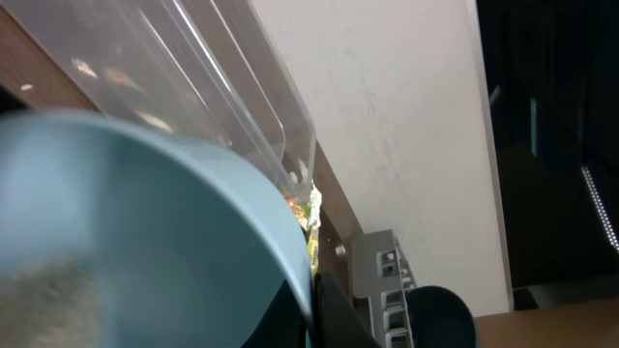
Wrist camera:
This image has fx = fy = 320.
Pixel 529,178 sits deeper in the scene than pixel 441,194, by 11.8 inches.
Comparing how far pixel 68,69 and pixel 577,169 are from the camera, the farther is pixel 577,169.
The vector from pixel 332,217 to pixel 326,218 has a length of 1.8 inches.
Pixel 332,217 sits 25.8 inches from the camera.
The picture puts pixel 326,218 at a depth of 24.1 inches.
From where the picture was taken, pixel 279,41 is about 23.5 inches away.
